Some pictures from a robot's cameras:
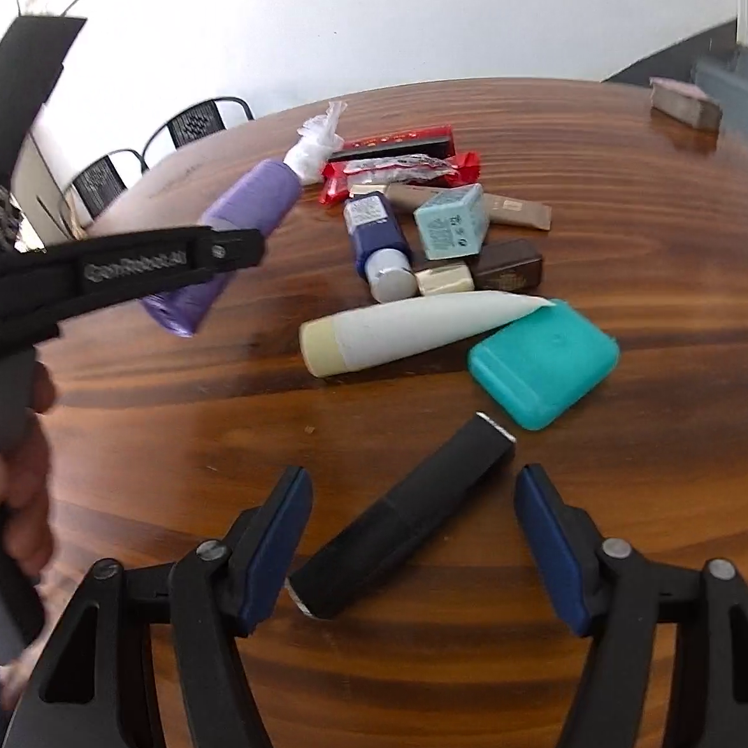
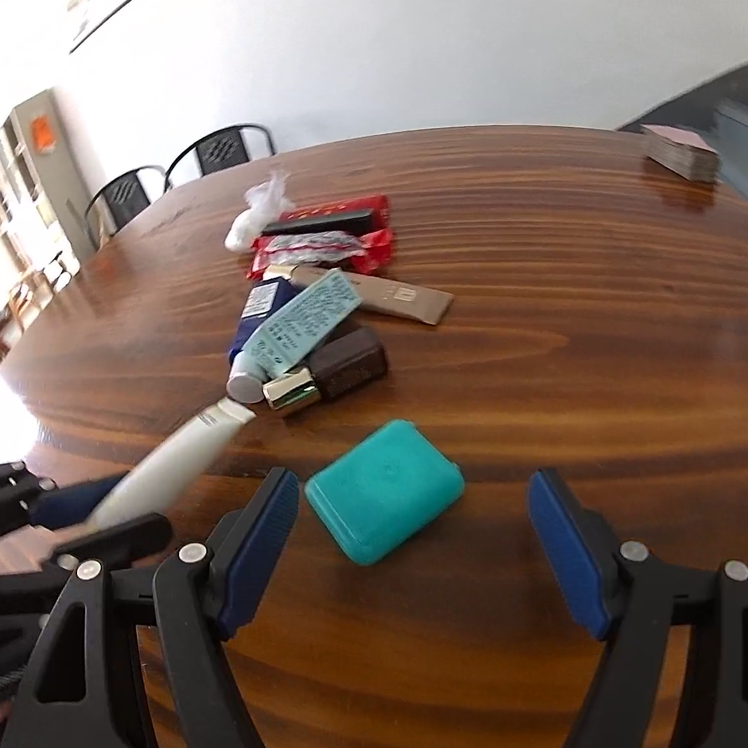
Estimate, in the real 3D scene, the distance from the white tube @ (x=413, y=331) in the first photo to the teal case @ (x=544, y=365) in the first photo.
approximately 5.2 cm
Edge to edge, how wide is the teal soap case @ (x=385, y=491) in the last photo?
approximately 4.9 cm
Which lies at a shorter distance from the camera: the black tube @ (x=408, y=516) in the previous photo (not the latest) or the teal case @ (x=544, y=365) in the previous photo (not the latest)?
the black tube
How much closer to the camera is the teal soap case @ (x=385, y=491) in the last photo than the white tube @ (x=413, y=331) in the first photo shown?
2.0 cm
